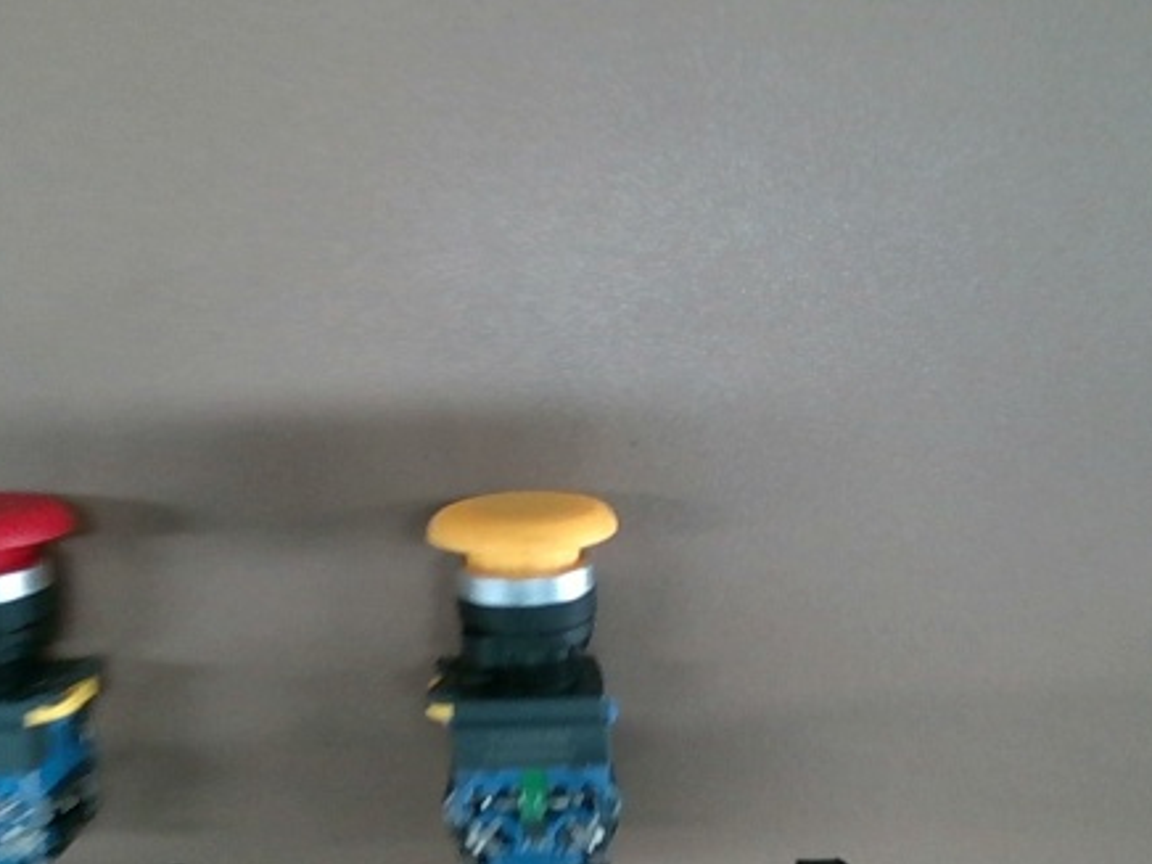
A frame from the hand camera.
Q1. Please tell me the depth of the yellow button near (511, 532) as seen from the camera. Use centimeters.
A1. 21.3 centimeters.

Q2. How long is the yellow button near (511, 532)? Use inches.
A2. 1.6 inches.

